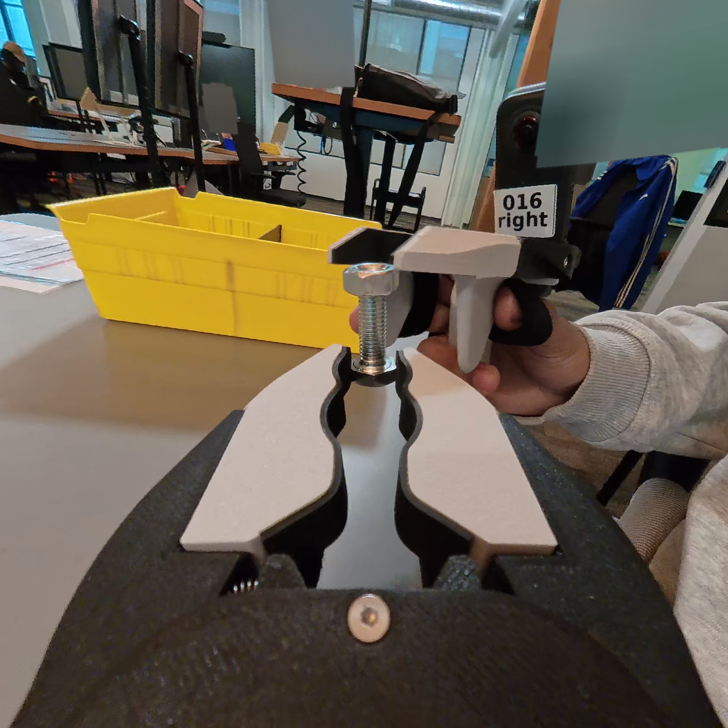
Which would the camera see as farther away: the upright bolt at pixel (370, 314) or the yellow bin at pixel (208, 274)?
=> The yellow bin.
How far away from the viewer does the nut at pixel (371, 366) sit?
=> 12.8 centimetres.
Please identify which of point (212, 304) and point (632, 506) is nearest the camera.
=> Point (632, 506).
Along the viewing direction, how far away is point (635, 347)?
=> 23.2 centimetres.
